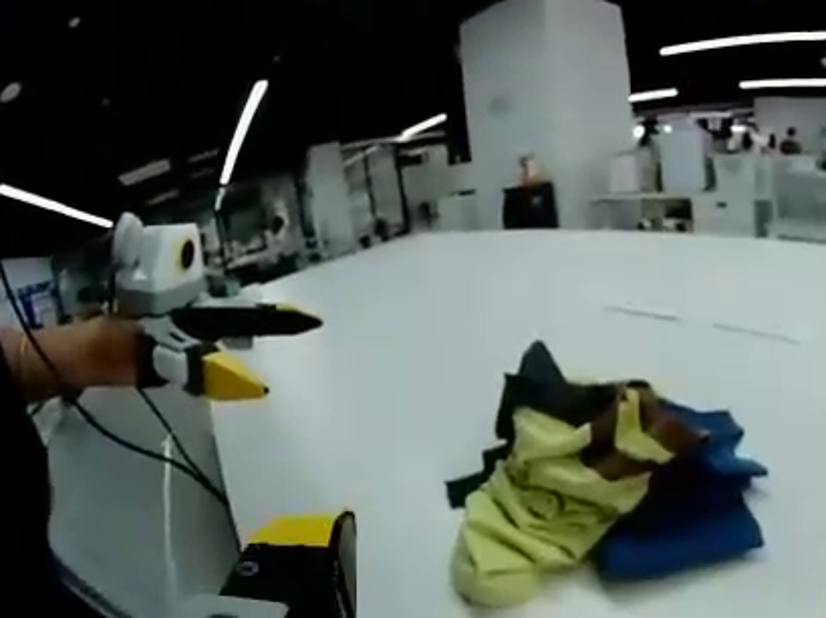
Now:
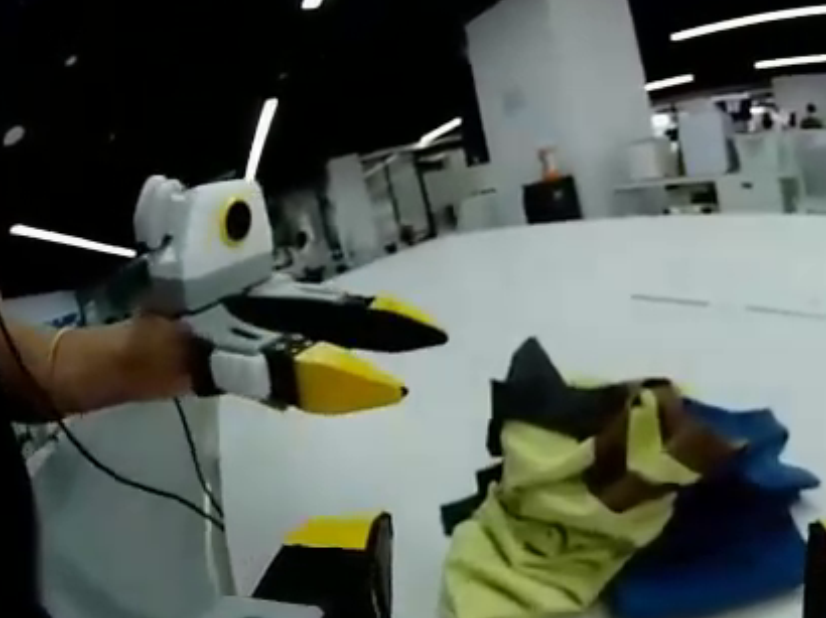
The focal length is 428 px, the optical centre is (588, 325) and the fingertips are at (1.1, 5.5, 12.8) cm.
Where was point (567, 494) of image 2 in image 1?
[567, 466]
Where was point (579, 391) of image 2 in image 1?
[575, 387]
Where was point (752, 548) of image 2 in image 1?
[710, 519]
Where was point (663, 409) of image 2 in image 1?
[644, 405]
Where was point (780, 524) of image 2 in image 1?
[734, 502]
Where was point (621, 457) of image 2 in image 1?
[610, 439]
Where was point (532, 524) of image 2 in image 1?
[536, 492]
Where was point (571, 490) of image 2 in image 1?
[570, 463]
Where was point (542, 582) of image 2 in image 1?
[543, 540]
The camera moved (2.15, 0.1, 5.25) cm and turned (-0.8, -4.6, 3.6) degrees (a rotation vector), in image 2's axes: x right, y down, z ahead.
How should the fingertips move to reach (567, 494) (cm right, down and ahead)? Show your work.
In image 1: (567, 466)
Lens distortion: small
With the camera's turn undone = (567, 466) rotated by (0.8, 4.6, -3.6) degrees = (610, 459)
Parallax in x = 610 - 567 = 43 px
Pixels from centre = 610 - 588 = 22 px
Depth = (focal length * move right - pixels from centre * move ahead) / parallax = (428 * 2.15 - 22 * 5.25) / 43 = (920.2 - 115.5) / 43 = 804.7 / 43 = 18.7 cm
Right of the camera ~ -1.0 cm
Down from the camera ~ 7.8 cm
Offset = (right, down, depth) - fingertips = (-1.0, 7.8, 18.7) - (1.1, 5.5, 12.8) = (-2.1, 2.3, 5.9) cm
Between the fingers? no
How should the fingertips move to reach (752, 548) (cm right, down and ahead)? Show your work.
In image 1: (710, 519)
Lens distortion: too large to triangulate
Estimated depth ~ 17.9 cm
Right of the camera ~ 8.1 cm
Down from the camera ~ 11.0 cm
Offset = (right, down, depth) - fingertips = (8.1, 11.0, 17.9) - (1.1, 5.5, 12.8) = (7.0, 5.5, 5.1) cm
Between the fingers? no
